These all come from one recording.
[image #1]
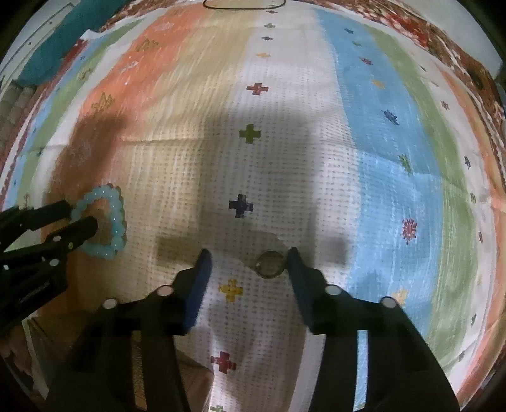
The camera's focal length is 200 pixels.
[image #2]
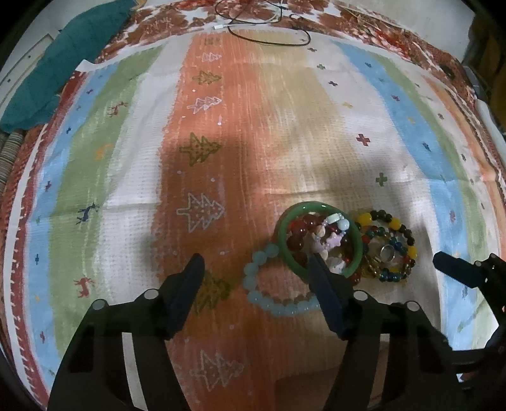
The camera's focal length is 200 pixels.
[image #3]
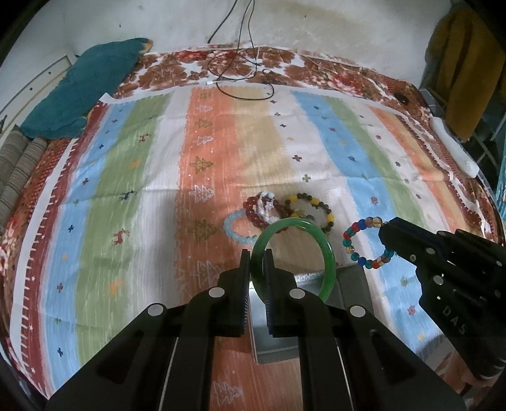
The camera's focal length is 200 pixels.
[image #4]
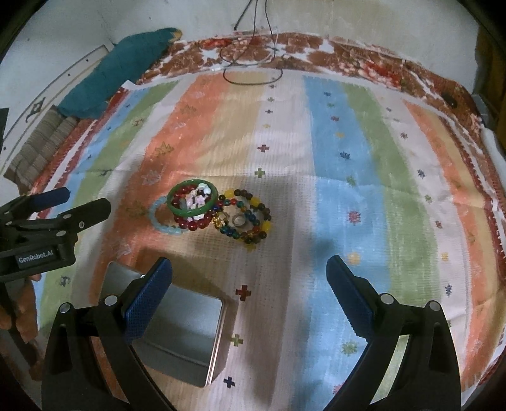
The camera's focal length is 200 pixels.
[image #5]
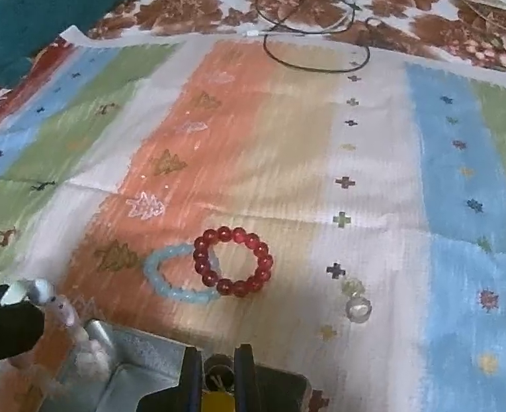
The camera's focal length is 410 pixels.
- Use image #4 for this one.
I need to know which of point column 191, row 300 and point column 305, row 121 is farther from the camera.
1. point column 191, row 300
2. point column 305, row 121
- 2.
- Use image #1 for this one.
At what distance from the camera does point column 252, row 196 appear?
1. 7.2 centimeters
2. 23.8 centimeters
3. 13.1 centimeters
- 3.
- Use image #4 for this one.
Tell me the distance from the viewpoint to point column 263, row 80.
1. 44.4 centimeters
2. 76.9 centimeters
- 1.
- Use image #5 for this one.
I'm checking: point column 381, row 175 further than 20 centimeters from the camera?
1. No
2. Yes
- 2.
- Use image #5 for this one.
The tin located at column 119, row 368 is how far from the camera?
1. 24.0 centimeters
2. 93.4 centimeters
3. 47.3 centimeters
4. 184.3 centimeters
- 1.
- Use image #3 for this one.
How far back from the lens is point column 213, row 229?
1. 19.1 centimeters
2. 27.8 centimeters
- 2.
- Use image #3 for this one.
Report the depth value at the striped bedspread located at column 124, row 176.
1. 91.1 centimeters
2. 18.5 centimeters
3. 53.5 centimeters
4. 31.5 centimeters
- 4.
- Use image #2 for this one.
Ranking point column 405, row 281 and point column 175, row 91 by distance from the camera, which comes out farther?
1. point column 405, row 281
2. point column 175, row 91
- 2.
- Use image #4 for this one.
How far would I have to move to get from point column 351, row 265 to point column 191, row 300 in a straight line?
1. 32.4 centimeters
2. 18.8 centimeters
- 2.
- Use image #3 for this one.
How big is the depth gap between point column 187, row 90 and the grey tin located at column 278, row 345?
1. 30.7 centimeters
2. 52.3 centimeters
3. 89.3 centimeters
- 1.
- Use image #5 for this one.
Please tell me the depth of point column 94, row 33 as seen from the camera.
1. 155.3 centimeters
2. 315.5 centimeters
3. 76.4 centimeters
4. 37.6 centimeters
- 3.
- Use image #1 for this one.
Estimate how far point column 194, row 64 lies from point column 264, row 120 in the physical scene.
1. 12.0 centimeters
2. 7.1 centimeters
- 1.
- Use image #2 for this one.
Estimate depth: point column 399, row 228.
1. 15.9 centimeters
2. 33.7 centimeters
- 1.
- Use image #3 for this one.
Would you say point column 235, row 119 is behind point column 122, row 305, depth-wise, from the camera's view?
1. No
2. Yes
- 2.
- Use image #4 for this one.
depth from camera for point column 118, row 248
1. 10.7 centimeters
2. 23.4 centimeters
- 2.
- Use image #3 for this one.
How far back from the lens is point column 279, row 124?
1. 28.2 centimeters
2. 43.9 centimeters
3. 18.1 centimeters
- 2.
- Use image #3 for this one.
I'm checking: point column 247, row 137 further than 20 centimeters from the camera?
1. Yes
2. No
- 1.
